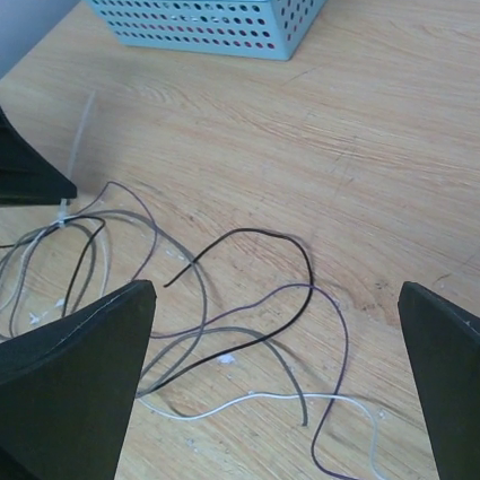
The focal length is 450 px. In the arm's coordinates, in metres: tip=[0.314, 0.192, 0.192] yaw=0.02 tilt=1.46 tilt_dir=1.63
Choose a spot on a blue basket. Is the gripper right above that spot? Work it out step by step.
Blue basket: at (265, 27)
Spot straight below the gripper: (365, 407)
Offset right in the image ≈ -0.058 m
Offset up in the image ≈ 0.362 m
Image right, in the arm's axes = (cos(yaw), sin(yaw)) = (cos(0.02), sin(0.02)) = (1.000, 0.020)
Image up, in the arm's axes = (-sin(yaw), cos(yaw)) = (-0.020, 1.000)
Move = offset right * image right + offset up * image up = -0.058 * (1.000, 0.020) + 0.362 * (-0.020, 1.000) = (-0.065, 0.361) m
Target = tip + move = (0.314, 0.192) + (-0.065, 0.361) = (0.249, 0.553) m
Distance to move = sqrt((-0.065)^2 + 0.361^2) = 0.367 m
Lined up (within 0.02 m)? 0.367 >= 0.02, so no
